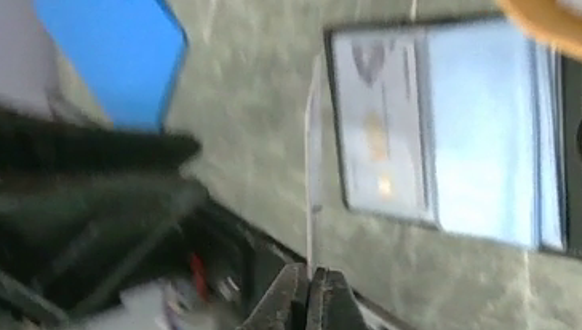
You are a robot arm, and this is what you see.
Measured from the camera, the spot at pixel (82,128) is 31 centimetres away.
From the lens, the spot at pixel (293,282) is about 13 centimetres away.
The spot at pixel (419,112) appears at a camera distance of 33 centimetres.
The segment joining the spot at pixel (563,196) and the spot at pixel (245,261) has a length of 28 centimetres.
